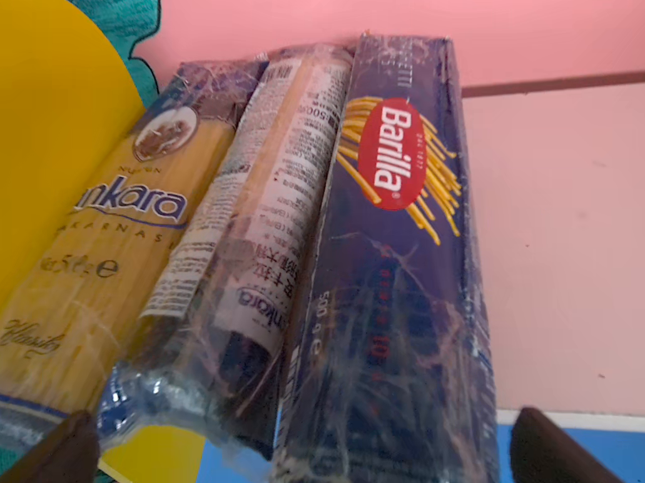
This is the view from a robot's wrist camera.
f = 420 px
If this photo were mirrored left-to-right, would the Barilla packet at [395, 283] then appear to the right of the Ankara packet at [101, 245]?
no

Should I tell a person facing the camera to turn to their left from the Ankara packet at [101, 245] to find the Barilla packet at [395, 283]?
yes

